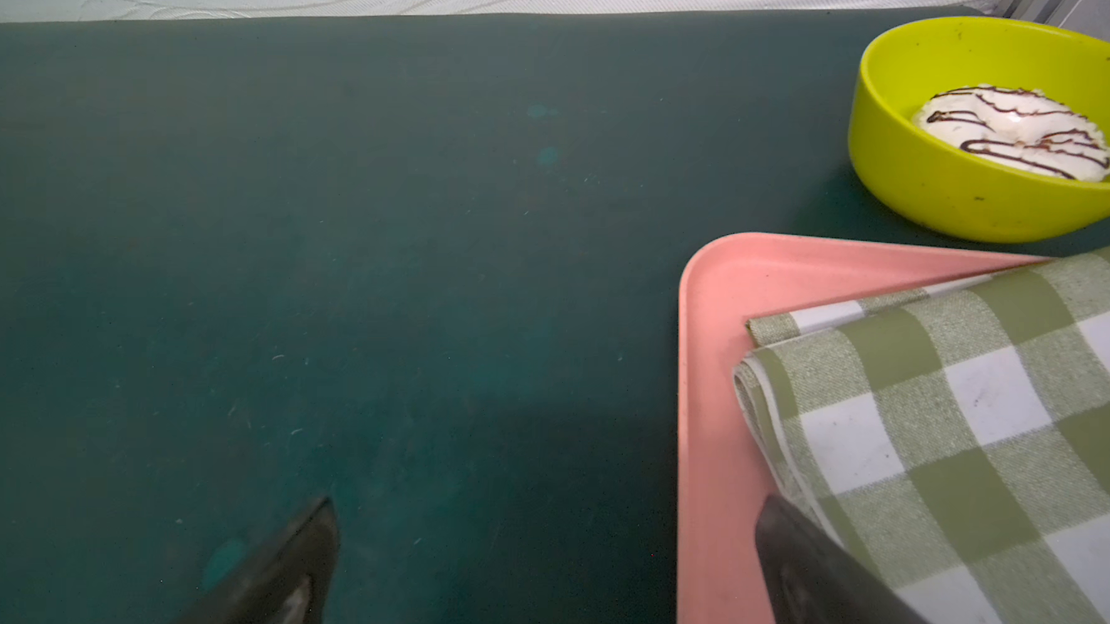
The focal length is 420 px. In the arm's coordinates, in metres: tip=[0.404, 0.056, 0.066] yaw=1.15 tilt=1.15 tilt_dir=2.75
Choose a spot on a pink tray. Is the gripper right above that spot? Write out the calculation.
Pink tray: pixel (708, 372)
Where the gripper would land: (552, 563)
Offset right in the image ≈ 0.062 m
Offset up in the image ≈ 0.058 m
Image right, in the arm's axes = (cos(yaw), sin(yaw)) = (cos(1.15), sin(1.15)) = (0.408, 0.913)
Image up, in the arm's axes = (-sin(yaw), cos(yaw)) = (-0.913, 0.408)
Move = offset right · image right + offset up · image up = 0.062 · (0.408, 0.913) + 0.058 · (-0.913, 0.408) = (-0.028, 0.080) m
Goal = tip + move = (0.404, 0.056) + (-0.028, 0.080) = (0.376, 0.136) m
Length of the move = √((-0.028)² + 0.080²) = 0.085 m
Lined up (within 0.02 m)? 0.085 ≥ 0.02, so no
